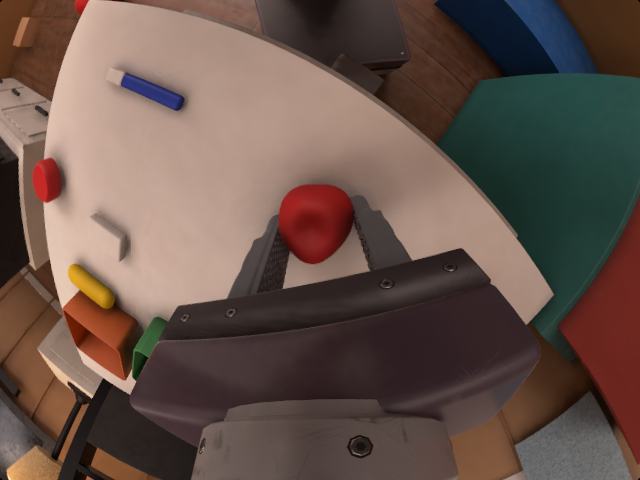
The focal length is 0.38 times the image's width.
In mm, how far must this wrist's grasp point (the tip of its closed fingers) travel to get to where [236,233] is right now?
72

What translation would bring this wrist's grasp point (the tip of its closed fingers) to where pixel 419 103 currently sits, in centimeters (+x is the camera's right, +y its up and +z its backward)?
(38.6, 51.3, -58.7)

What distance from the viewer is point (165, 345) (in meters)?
0.063

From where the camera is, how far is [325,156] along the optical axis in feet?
0.548

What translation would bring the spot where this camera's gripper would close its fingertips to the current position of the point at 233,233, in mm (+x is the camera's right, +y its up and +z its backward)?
(-73, -11, -10)

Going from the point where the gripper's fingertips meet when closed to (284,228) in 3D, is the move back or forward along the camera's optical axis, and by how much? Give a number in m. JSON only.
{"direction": "back", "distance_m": 0.039}

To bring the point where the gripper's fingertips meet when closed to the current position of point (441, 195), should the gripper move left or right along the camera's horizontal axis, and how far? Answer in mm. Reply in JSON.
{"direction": "right", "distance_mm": 101}

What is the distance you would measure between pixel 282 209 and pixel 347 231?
0.143 ft

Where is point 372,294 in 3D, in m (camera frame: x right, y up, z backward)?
(0.015, -0.015, -0.066)

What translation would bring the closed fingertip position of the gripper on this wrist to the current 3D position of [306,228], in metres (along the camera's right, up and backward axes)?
(-0.008, -0.009, 0.039)

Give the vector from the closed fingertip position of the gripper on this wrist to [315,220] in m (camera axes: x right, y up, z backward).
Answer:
(-0.002, -0.005, 0.043)

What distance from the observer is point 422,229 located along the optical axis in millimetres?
194

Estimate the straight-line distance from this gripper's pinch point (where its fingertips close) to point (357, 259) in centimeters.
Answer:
5.2

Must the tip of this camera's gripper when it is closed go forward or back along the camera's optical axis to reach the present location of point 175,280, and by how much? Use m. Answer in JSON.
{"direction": "forward", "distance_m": 0.034}

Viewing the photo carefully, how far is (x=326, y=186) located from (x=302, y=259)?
49mm

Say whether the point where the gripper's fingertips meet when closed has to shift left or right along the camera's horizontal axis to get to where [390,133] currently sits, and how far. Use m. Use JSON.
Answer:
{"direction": "right", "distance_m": 0.052}

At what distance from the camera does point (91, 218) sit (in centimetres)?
17.1

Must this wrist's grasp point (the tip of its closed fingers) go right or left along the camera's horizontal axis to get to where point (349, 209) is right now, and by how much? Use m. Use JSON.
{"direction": "right", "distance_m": 0.019}

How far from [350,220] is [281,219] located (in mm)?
44

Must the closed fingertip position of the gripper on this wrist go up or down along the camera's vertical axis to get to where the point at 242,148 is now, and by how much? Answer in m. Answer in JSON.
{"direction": "up", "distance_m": 0.052}
